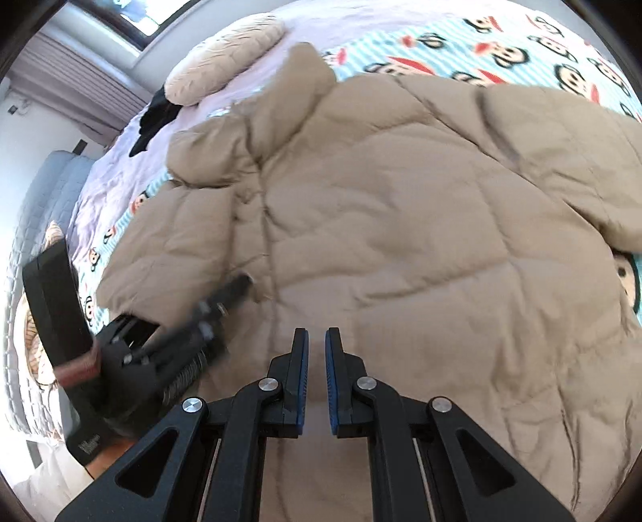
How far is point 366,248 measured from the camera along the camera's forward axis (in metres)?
0.158

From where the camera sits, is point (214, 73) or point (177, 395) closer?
point (177, 395)

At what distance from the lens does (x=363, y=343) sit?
0.141 m

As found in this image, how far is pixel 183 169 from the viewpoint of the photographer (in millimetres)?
235

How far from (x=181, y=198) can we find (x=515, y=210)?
0.948ft

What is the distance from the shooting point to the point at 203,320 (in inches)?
5.46

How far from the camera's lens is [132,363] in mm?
101

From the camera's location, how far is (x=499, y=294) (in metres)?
0.107

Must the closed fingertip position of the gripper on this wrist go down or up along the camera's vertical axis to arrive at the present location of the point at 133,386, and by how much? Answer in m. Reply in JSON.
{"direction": "down", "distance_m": 0.019}

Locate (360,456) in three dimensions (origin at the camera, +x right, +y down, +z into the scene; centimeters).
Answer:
(2.7, 10.5, 11.2)

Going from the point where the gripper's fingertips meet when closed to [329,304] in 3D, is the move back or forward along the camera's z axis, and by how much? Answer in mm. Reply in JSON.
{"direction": "forward", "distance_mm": 31}

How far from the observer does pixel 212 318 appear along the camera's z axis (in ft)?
0.470

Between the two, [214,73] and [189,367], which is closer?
[189,367]

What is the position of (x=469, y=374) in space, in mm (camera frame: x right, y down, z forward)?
(82, 53, 104)

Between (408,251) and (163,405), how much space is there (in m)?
0.165

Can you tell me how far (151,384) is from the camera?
9.5cm

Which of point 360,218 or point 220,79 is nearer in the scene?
point 360,218

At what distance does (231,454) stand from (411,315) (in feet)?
0.380

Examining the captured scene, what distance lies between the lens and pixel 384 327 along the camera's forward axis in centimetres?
13.8

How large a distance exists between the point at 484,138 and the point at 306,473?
264 mm

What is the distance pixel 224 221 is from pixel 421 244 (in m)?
0.164

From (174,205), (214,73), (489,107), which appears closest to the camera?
(489,107)

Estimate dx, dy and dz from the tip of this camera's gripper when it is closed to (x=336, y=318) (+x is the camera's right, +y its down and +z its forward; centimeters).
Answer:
(1.2, -0.9, 2.5)

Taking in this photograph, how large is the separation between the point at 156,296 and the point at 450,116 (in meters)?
0.270

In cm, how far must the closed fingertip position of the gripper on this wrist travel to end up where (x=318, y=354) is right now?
2.8

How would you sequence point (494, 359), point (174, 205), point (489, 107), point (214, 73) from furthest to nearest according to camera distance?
point (214, 73), point (174, 205), point (489, 107), point (494, 359)

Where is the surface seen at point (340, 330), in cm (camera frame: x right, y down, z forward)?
(1.6, 3.5, 15.0)
